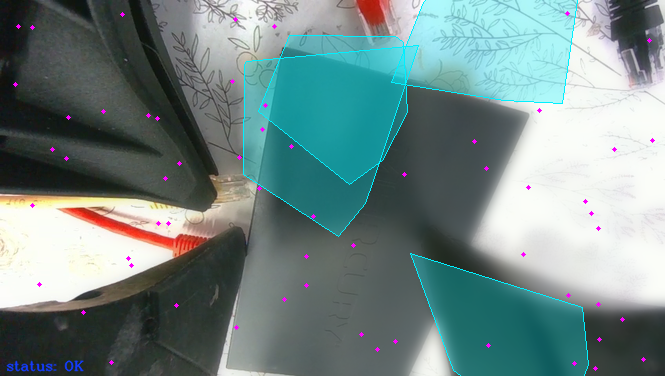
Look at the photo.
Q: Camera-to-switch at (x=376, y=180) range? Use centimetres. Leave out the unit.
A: 13.9
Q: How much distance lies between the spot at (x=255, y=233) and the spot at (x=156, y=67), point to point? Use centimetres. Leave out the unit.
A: 7.1
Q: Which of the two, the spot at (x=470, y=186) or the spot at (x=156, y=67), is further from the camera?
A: spot at (x=470, y=186)
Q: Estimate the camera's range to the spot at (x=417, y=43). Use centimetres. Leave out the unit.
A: 14.3
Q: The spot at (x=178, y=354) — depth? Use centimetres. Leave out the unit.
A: 8.5
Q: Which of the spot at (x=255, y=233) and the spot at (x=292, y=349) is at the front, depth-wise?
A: spot at (x=255, y=233)
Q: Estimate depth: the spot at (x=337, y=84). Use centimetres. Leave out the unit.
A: 12.3
